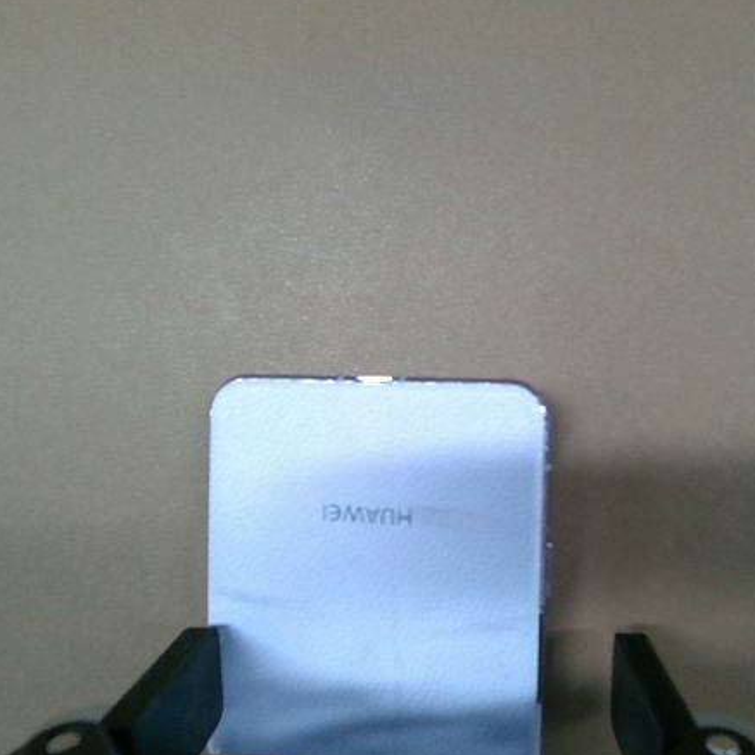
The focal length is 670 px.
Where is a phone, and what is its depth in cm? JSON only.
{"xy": [377, 558], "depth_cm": 14.0}
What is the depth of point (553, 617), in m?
0.16
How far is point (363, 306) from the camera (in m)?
0.16
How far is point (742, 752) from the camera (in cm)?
10.2
